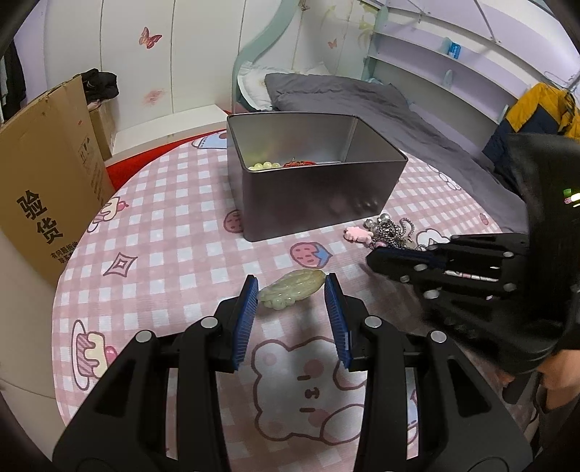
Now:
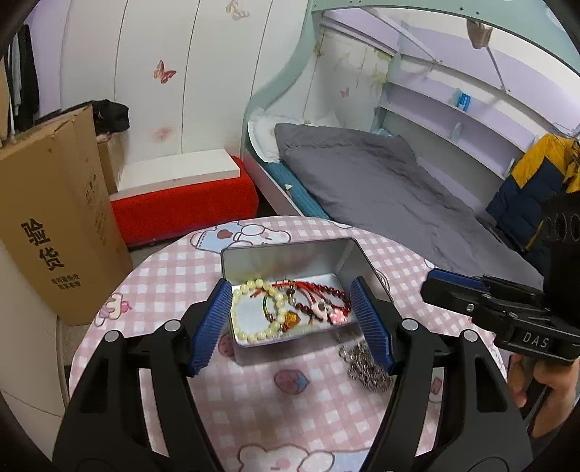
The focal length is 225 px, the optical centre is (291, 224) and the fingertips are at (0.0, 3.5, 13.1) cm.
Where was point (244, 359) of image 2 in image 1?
[254, 234]
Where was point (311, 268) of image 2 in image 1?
[317, 152]
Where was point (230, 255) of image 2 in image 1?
[237, 122]
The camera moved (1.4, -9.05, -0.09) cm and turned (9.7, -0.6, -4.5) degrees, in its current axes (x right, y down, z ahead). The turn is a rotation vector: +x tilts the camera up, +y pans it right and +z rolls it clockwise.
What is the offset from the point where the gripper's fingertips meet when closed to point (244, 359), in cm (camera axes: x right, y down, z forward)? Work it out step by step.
In image 1: (254, 234)
Lens distortion: too large to triangulate
Estimated depth ≈ 15.8 cm
Right of the camera ≈ -3.9 cm
Down from the camera ≈ 11.2 cm
Offset = (right, down, depth) - fingertips = (-3.9, 11.2, 15.8) - (0.0, 3.5, 13.1) = (-3.9, 7.7, 2.7) cm
Would the fingertips close on that exact spot? no
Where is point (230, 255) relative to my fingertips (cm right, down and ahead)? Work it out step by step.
In image 1: (237, 122)
Lens distortion: too large to triangulate
Estimated depth ≈ 20.0 cm
Right of the camera ≈ -5.7 cm
Down from the camera ≈ 2.9 cm
Offset = (right, down, depth) - fingertips = (-5.7, 2.9, 20.0) - (0.0, 3.5, 13.1) = (-5.7, -0.6, 6.9) cm
Would the fingertips close on that exact spot? no
